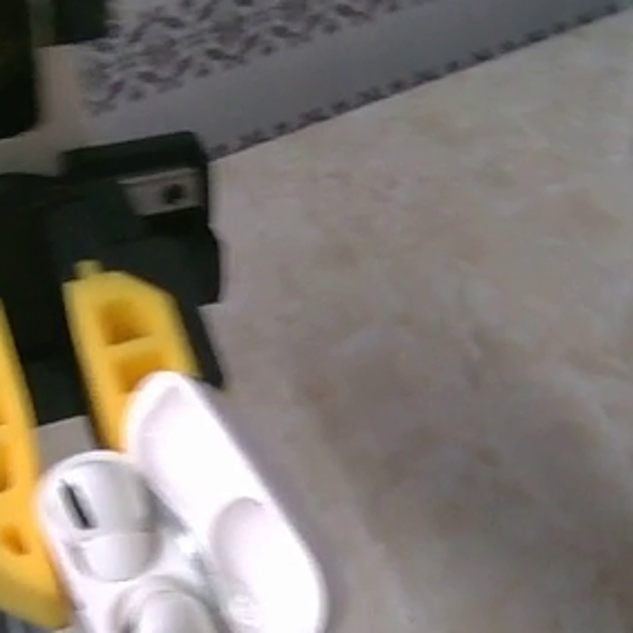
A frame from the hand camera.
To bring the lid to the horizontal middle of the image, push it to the right.
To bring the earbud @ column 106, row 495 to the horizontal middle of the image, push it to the right.
